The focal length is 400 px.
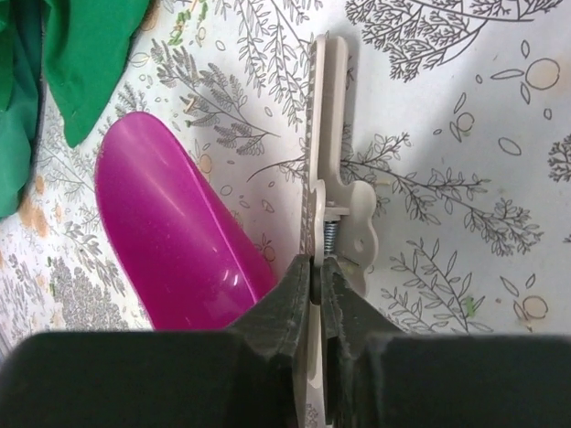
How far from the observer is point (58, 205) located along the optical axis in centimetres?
37.0

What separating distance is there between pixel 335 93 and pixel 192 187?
0.239ft

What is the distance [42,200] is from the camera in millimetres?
394

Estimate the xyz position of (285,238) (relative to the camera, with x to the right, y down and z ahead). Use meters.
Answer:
(0.000, 0.012, 0.189)

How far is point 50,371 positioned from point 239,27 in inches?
7.40

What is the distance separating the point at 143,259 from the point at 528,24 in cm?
17.8

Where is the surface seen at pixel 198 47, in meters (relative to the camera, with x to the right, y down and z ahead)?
(-0.046, -0.088, 0.213)

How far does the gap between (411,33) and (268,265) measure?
4.39 inches

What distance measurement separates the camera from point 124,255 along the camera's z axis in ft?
0.631

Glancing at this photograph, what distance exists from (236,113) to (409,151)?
0.095 m

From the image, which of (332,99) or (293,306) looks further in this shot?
(332,99)

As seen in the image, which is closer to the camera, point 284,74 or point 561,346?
point 561,346

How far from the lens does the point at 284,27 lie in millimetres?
173

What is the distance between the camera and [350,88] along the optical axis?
0.155 m

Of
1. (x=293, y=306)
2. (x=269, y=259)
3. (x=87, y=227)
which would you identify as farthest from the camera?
(x=87, y=227)

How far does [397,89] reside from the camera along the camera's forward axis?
0.466 feet

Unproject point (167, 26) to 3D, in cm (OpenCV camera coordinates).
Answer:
(-6.6, -10.6, 22.8)

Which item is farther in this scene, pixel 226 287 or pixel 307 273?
pixel 226 287

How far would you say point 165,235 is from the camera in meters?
0.189

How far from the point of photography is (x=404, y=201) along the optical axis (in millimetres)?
145

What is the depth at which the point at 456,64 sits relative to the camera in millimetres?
127

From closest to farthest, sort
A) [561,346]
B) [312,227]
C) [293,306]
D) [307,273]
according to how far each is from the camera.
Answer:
[561,346], [293,306], [307,273], [312,227]

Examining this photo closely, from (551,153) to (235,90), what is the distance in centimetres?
14.2
